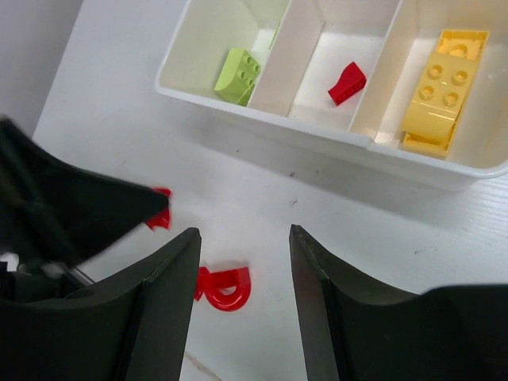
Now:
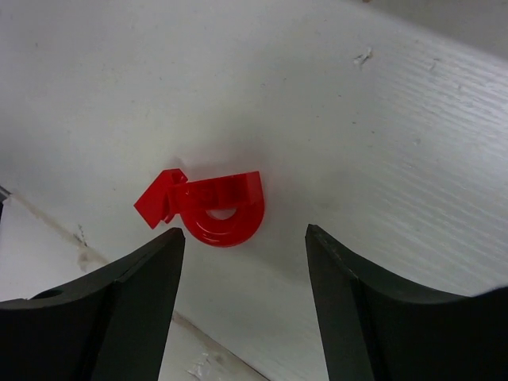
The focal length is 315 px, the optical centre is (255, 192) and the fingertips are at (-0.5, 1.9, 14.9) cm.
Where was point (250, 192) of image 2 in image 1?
[243, 278]
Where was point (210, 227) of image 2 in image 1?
[220, 299]
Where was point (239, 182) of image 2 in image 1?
[235, 272]
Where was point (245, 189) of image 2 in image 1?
[238, 275]
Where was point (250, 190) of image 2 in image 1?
[243, 277]
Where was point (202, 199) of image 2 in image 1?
[216, 282]
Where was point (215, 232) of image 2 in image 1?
[222, 302]
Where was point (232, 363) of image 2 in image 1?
out of view
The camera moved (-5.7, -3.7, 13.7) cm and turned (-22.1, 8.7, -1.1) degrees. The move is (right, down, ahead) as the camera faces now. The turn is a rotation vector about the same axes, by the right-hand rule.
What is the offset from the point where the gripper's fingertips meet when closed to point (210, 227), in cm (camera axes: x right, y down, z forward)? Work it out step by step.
Match in image 1: (220, 299)
Lens distortion: small
Corrected for the turn = (220, 299) rotated by (22.1, -8.7, 1.1) degrees = (172, 173)
Parallax in y = 173 - 227 = -54 px
Pixels from centre = 173 - 192 = -19 px
Depth = (focal length * move down - pixels from centre * move ahead) / parallax = (315 * (-3.7) - (-19) * 13.7) / (-54) = (-1165.5 - (-260.3)) / (-54) = -905.2 / (-54) = 16.8 cm
Right of the camera = (x - centre x) * depth / focal length = (210 - 255) * 16.8 / 315 = -2.4 cm
Down from the camera = (y - centre y) * depth / focal length = (227 - 192) * 16.8 / 315 = 1.9 cm
From the fingertips = (right, down, depth) - fingertips = (-2.4, 1.9, 16.8) - (-0.5, 1.9, 14.9) = (-1.9, 0.0, 1.9) cm
Between the fingers? maybe
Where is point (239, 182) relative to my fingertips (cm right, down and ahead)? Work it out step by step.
Match in image 1: (235, 272)
Lens distortion: small
Corrected for the turn = (235, 272) rotated by (22.1, -8.7, 1.1) degrees = (186, 148)
Parallax in x = 186 - 239 = -53 px
Pixels from centre = 186 - 255 = -69 px
Depth = (focal length * move right - pixels from centre * move ahead) / parallax = (315 * (-5.7) - (-69) * 13.7) / (-53) = (-1795.5 - (-945.3)) / (-53) = -850.2 / (-53) = 16.0 cm
Right of the camera = (x - centre x) * depth / focal length = (239 - 255) * 16.0 / 315 = -0.8 cm
Down from the camera = (y - centre y) * depth / focal length = (182 - 192) * 16.0 / 315 = -0.5 cm
From the fingertips = (right, down, depth) - fingertips = (-0.8, -0.5, 16.0) - (-0.5, 1.9, 14.9) = (-0.3, -2.4, 1.1) cm
Between the fingers? no
